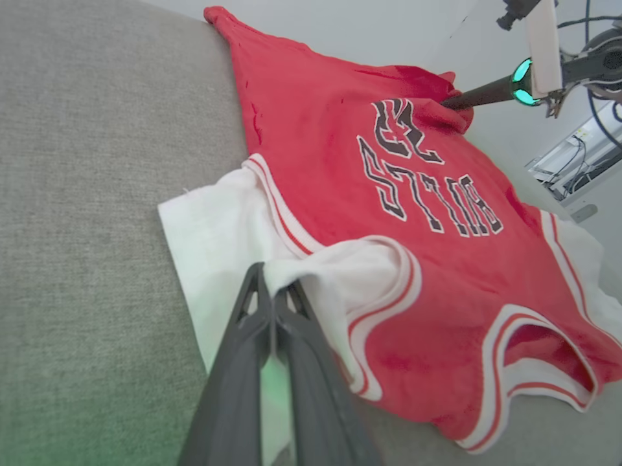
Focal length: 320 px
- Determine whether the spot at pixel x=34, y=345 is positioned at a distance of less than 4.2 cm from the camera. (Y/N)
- N
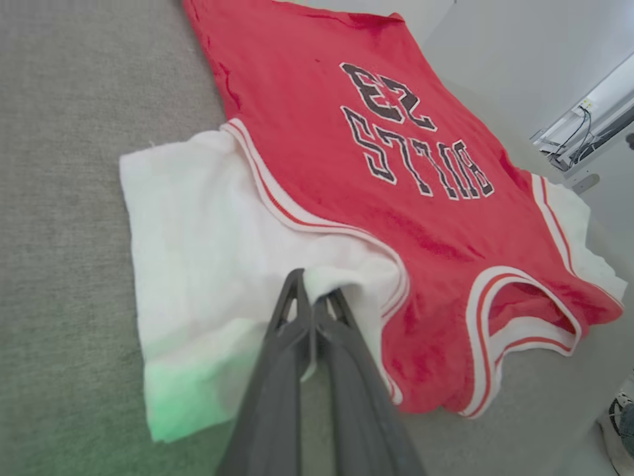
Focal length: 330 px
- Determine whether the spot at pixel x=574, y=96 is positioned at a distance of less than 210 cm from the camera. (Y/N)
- Y
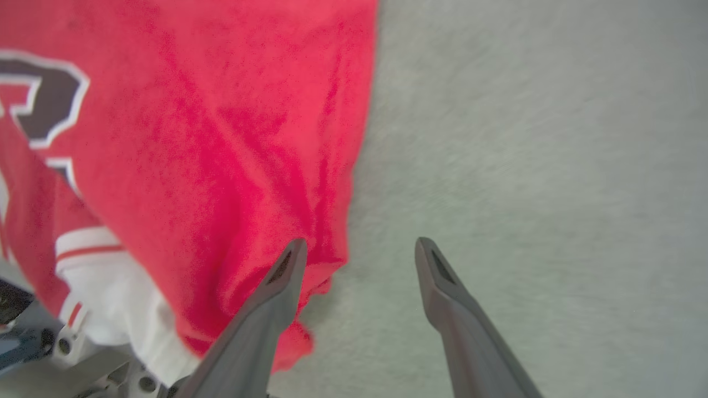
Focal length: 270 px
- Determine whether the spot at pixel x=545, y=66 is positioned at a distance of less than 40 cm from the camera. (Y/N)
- Y
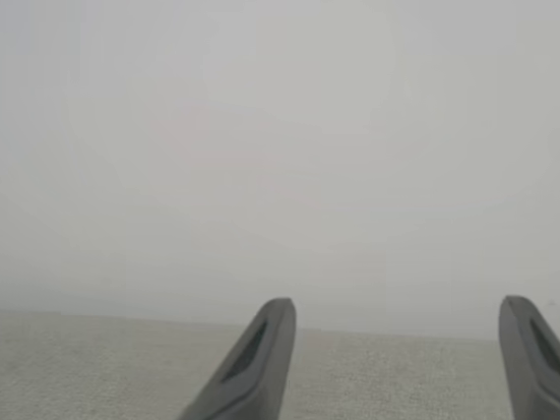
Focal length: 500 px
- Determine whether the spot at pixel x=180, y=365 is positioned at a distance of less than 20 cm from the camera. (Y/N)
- N
